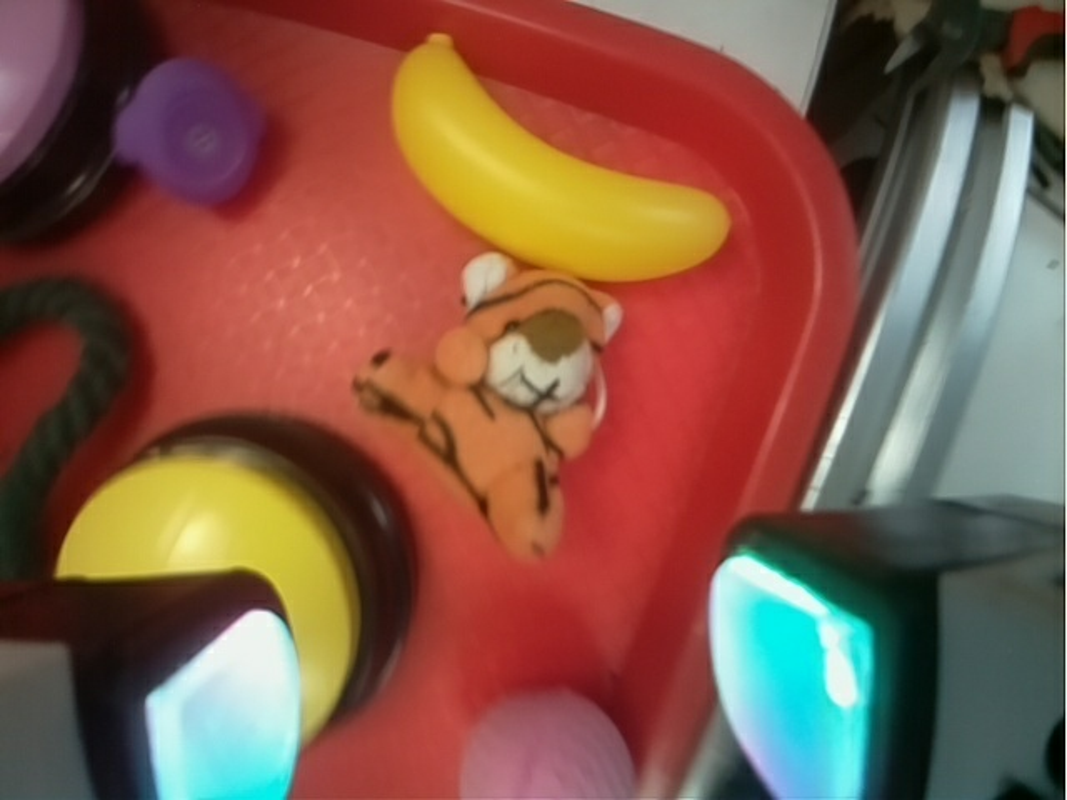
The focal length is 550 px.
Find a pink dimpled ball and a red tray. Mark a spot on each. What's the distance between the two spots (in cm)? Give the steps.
Pink dimpled ball: at (546, 745), depth ≈ 11.9 cm
Red tray: at (260, 299), depth ≈ 14.6 cm
Gap across the image ≈ 12.8 cm
Depth gap = 14.6 - 11.9 = 2.7 cm
Total distance = √(gap across the image² + depth gap²) = √(12.8² + 2.7²) = 13.1 cm
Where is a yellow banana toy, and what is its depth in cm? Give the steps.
Pixel: (579, 217)
Edge pixels: (394, 94), (684, 269)
Size in pixels = √((684 - 394)² + (269 - 94)²) = 339 px
True size ≈ 8.0 cm
Depth = focal length × true size / size in pixels = 550 × 8.0 / 339 = 13.0 cm
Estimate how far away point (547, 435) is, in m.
0.119
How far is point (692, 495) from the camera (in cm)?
14.0
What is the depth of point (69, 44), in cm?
12.0
